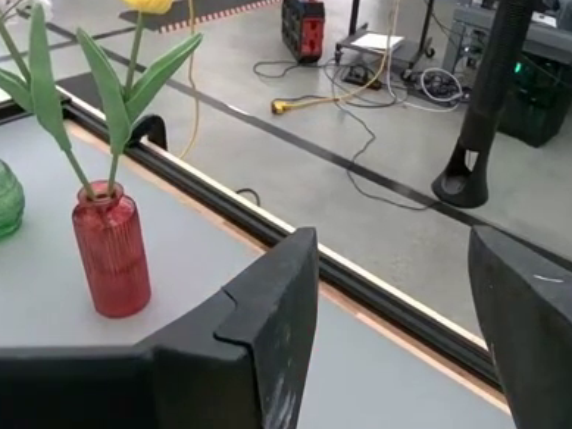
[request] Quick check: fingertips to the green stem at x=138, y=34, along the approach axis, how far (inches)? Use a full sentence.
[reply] The forward distance from the fingertips along the approach axis to the green stem at x=138, y=34 is 10.0 inches.
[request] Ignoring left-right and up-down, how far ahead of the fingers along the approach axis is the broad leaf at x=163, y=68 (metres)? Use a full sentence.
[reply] Along where the gripper points, the separation between its tips and the broad leaf at x=163, y=68 is 0.260 metres.
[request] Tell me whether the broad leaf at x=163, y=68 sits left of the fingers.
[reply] yes
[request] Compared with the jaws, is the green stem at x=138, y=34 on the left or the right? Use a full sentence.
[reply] Relative to my fingers, the green stem at x=138, y=34 is on my left.
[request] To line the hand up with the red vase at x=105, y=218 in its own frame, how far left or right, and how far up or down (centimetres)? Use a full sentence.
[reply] The in-plane displacement from the gripper axis to the red vase at x=105, y=218 amounts to 21.4 centimetres to the left and 12.3 centimetres down.
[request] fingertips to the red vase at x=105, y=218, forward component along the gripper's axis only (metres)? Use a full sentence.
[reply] To be level with the red vase at x=105, y=218, the gripper must still advance 0.259 metres.
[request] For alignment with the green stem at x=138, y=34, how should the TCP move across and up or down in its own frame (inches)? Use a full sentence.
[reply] The in-plane displacement from the gripper axis to the green stem at x=138, y=34 amounts to 6.3 inches to the left and 1.0 inches up.
